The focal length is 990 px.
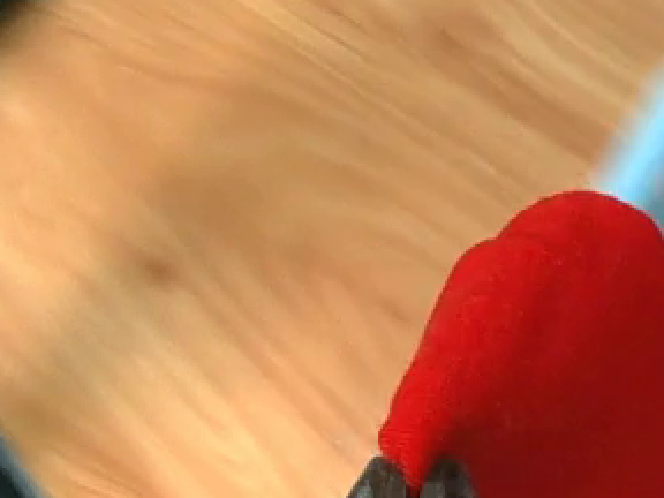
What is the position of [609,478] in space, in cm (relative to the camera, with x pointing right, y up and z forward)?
(4.5, -3.7, 15.2)

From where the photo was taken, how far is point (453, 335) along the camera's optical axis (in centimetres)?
14.3

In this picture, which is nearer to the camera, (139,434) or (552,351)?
(552,351)

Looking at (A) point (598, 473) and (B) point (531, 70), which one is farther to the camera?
(B) point (531, 70)

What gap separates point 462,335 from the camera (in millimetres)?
142

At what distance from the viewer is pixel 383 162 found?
1.328 feet

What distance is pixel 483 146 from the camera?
37.9 centimetres

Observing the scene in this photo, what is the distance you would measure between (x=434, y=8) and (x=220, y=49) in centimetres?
11.5

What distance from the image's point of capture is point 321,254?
16.16 inches

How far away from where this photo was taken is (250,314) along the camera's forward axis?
16.68 inches

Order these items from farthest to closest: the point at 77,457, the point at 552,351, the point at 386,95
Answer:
the point at 77,457, the point at 386,95, the point at 552,351

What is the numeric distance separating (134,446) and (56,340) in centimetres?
7.8

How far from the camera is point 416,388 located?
0.140 meters

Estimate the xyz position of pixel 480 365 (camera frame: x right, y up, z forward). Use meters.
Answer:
(0.021, -0.017, 0.139)

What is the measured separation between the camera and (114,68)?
20.52 inches

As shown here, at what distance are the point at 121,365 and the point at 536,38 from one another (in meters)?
0.232

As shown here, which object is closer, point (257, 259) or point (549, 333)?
point (549, 333)

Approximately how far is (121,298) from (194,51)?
0.397 feet

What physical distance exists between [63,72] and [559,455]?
448 mm

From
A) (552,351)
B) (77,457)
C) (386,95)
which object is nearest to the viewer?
(552,351)

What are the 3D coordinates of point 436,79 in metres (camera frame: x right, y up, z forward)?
(0.043, 0.067, 0.401)

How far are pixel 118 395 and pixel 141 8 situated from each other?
0.642 feet

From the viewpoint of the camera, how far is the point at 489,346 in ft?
0.462
